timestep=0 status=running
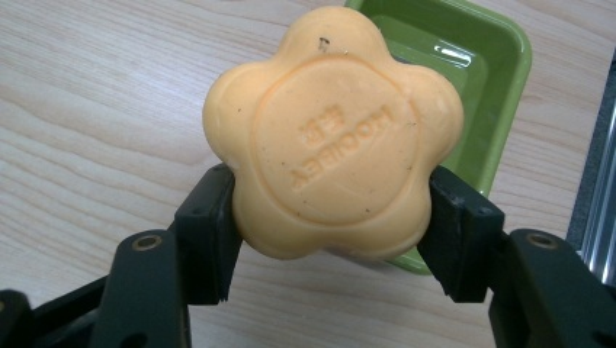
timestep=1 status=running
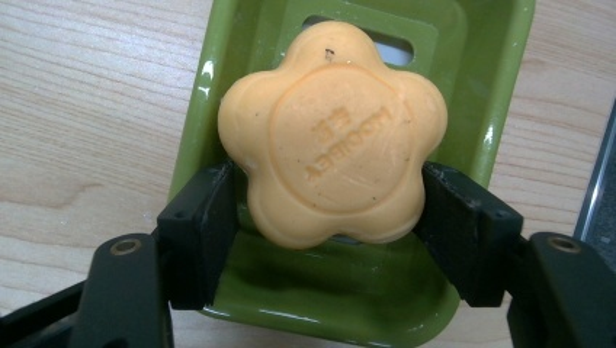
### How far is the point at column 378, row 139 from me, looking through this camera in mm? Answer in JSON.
{"estimate_mm": 72}

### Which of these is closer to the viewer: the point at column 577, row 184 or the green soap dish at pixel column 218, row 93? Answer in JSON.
{"estimate": "green soap dish at pixel column 218, row 93"}

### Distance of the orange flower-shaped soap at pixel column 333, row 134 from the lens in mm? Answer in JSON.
{"estimate_mm": 71}

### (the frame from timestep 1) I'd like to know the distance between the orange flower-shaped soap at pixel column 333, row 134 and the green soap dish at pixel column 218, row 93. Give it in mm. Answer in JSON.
{"estimate_mm": 32}

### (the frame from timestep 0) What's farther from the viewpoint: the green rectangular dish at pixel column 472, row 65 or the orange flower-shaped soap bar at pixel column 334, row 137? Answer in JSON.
{"estimate": "green rectangular dish"}

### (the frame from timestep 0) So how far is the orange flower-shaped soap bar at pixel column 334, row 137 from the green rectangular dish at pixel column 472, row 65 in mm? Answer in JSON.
{"estimate_mm": 145}

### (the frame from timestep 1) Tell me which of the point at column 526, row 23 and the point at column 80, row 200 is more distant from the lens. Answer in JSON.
{"estimate": "point at column 80, row 200"}

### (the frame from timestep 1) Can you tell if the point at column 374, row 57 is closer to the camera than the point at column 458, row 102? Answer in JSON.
{"estimate": true}

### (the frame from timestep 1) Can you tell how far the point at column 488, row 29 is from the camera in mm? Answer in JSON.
{"estimate_mm": 106}

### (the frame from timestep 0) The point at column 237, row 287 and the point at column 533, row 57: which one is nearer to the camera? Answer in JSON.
{"estimate": "point at column 237, row 287"}

